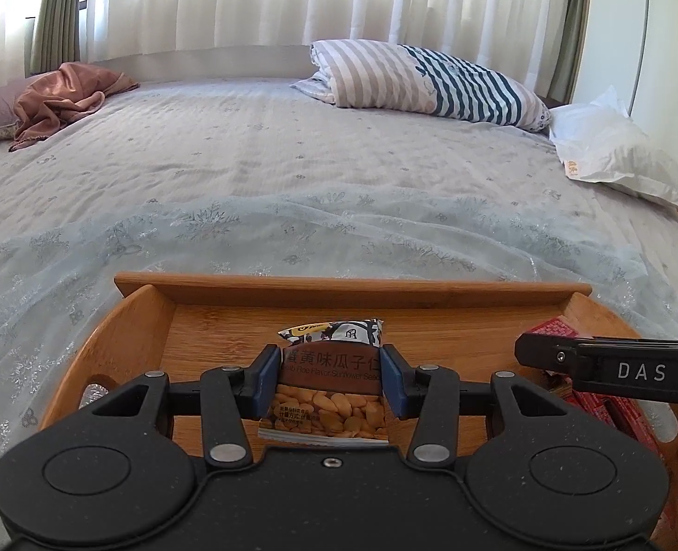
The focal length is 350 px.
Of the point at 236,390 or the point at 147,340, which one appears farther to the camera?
the point at 147,340

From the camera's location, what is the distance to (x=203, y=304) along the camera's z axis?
0.200 metres

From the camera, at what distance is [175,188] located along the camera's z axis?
0.345 meters

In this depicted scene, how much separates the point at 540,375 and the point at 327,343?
0.138 meters

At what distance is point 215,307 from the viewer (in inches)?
7.90

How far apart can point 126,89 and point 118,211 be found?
108.7cm

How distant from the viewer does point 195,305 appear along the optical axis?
199 mm

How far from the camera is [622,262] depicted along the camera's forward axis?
10.91 inches

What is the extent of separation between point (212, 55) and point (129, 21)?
41.0cm

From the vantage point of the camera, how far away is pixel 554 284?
0.246 meters

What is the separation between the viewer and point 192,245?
0.248 m

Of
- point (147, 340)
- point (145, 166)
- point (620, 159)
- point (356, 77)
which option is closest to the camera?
point (147, 340)

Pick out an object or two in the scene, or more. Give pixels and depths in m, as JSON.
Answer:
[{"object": "wooden tray", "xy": [352, 291], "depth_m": 0.211}]

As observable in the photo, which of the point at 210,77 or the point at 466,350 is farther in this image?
the point at 210,77

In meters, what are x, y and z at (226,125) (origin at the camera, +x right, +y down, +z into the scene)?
(-0.206, -0.275, 0.574)

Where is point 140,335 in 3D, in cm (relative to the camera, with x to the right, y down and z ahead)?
(-10.6, 3.3, 16.3)

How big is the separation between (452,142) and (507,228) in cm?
45.3

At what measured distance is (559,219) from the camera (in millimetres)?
429
